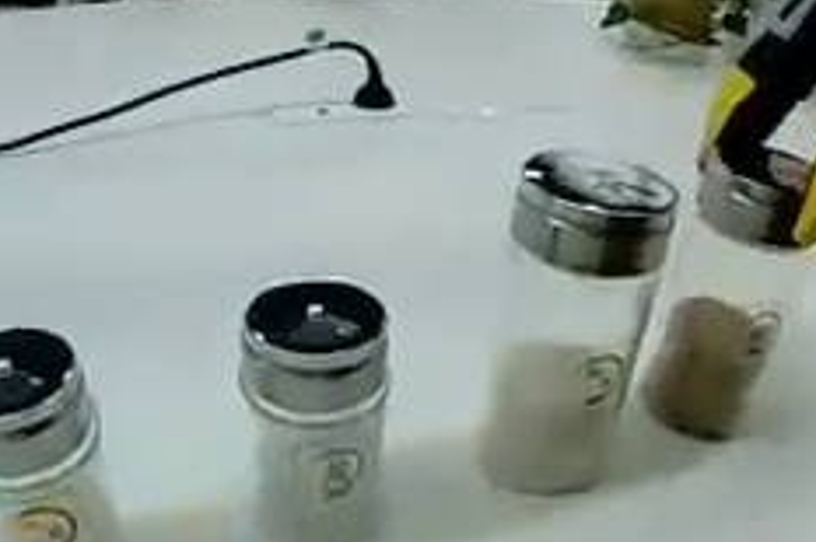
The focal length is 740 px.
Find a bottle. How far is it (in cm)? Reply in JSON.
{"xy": [590, 218], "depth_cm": 21.7}
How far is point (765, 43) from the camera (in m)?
0.28
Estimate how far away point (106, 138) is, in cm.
55.2
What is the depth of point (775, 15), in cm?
28.3
